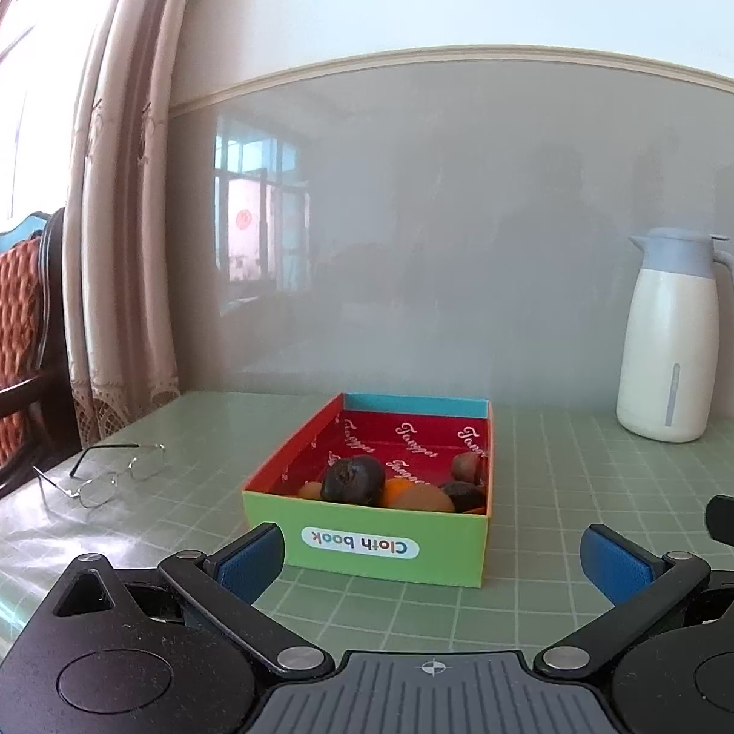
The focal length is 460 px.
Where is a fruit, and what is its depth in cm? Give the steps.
Position in the image: (352, 479)
Edges: (323, 476), (383, 481)
Apparent size = √((383 − 323)² + (481 − 476)²) = 60 px
Real size ≈ 4.6 cm
Distance from the camera = focal length × real size ÷ apparent size = 460 × 4.6 ÷ 60 = 35.3 cm
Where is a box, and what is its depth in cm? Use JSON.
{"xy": [373, 538], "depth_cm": 28.0}
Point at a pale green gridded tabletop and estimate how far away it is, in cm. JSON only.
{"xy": [555, 473], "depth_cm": 45.5}
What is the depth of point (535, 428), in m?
0.57
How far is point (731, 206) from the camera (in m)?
0.52
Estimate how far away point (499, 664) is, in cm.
6.0
